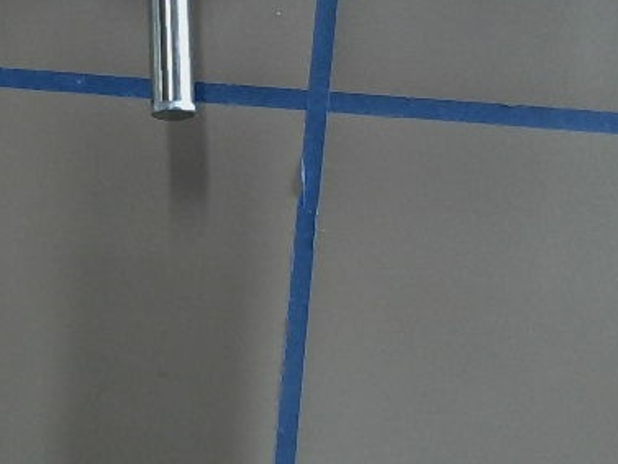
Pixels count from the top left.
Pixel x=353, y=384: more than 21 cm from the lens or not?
yes
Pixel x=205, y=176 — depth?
36.6 cm
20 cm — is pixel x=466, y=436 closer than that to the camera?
no
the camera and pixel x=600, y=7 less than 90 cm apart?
yes
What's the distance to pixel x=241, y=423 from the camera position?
36.8 cm
